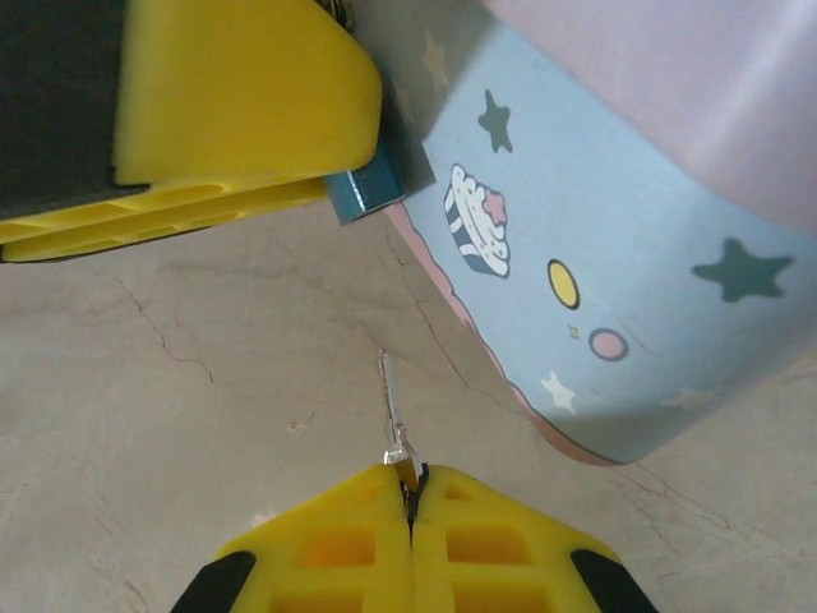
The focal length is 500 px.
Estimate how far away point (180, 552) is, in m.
0.152
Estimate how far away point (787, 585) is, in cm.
10.2
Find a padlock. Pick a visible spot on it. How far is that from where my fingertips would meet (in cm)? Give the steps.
Where the fingertips would meet: pixel (410, 497), depth ≈ 9.3 cm
Padlock: pixel (370, 189), depth ≈ 7.7 cm
Forward = object depth − fingertip depth = 7.7 − 9.3 = -1.6 cm
Right of the fingertips ≈ -0.6 cm
Down from the fingertips ≈ -5.3 cm
Distance = √(forward² + right² + down²) = √((-1.6)² + (-0.6)² + (-5.3)²) = 5.6 cm
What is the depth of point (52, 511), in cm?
17.5
